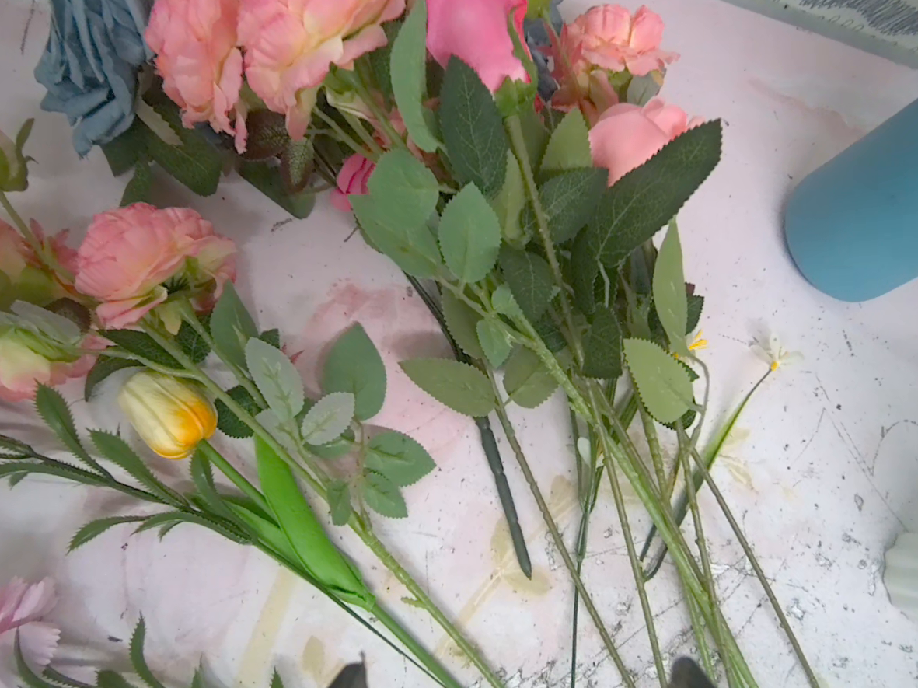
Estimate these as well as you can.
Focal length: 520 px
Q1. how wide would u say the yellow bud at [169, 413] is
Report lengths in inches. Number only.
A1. 1.7

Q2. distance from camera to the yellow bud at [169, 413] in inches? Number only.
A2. 9.8

